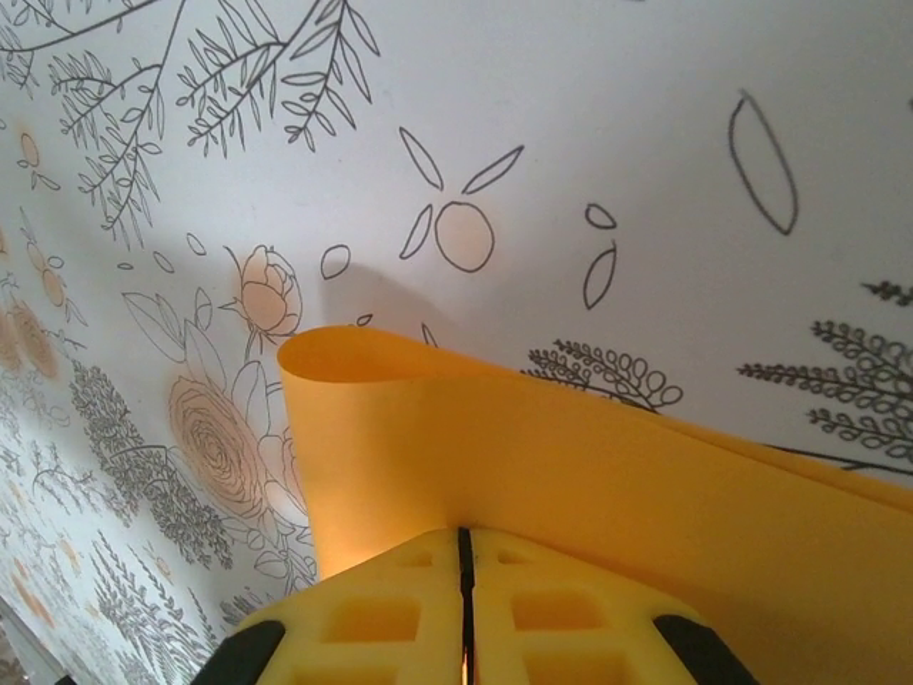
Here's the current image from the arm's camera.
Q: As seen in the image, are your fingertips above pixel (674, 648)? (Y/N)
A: Y
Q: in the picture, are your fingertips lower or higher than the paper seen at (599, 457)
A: lower
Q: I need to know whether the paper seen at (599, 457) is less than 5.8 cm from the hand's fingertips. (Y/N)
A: Y
